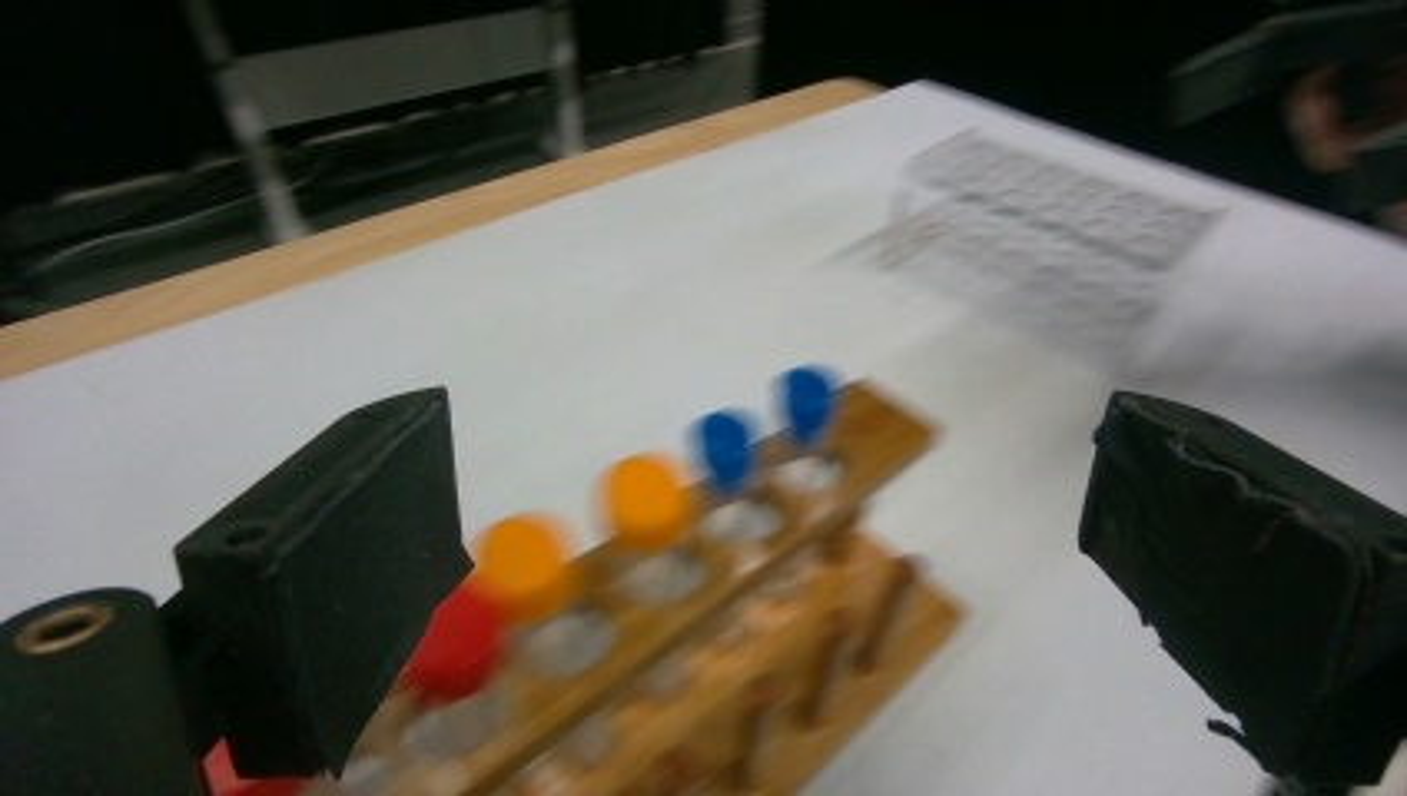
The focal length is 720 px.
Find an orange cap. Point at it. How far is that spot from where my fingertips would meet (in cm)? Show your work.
Where the fingertips would meet: at (764, 446), depth: about 11.4 cm
Orange cap: at (648, 489), depth: about 16.0 cm
Forward = object depth - fingertip depth = 16.0 - 11.4 = 4.6 cm
Right of the fingertips: about -2.2 cm
Down from the fingertips: about 1.3 cm
Straight-line distance = sqrt(forward^2 + right^2 + down^2) = sqrt(4.6^2 + (-2.2)^2 + 1.3^2) = 5.3 cm
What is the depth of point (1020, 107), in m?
1.183
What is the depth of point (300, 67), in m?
1.537
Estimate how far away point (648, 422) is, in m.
0.360
